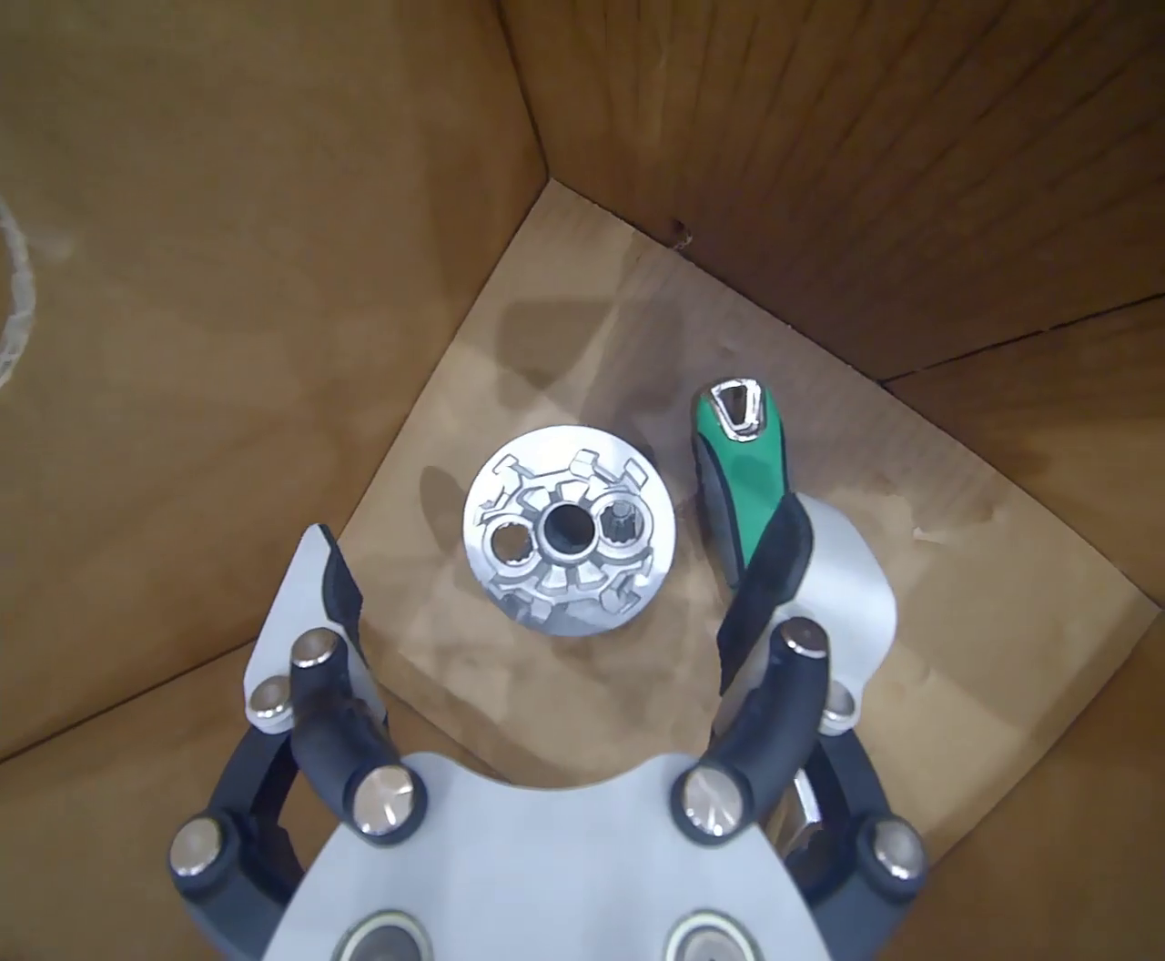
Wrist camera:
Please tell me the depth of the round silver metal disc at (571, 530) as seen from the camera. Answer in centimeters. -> 12.3 cm
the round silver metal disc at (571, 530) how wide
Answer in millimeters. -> 59 mm
